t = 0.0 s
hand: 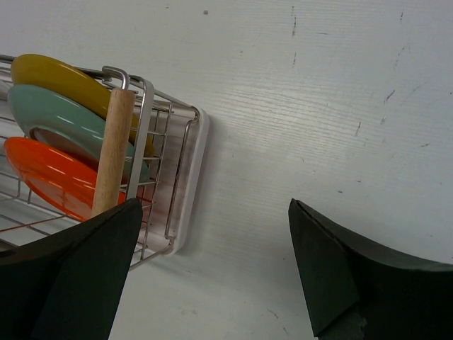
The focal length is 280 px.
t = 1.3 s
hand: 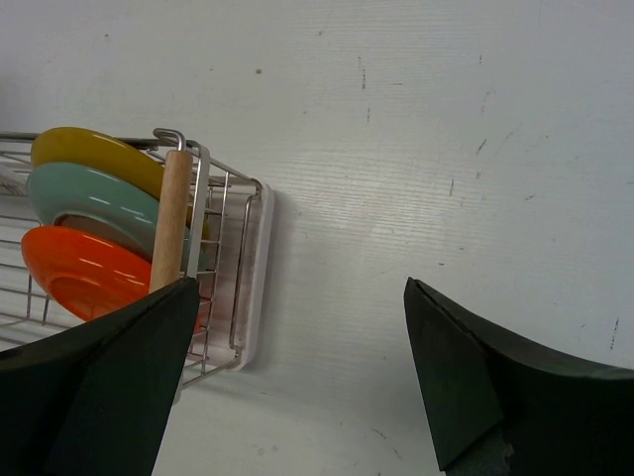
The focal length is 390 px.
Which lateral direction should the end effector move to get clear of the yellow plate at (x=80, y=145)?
right
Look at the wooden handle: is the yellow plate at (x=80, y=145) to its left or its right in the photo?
left
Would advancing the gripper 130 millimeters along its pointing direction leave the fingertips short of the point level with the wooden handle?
no
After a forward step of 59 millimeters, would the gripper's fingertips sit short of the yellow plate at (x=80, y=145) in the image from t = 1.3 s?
yes
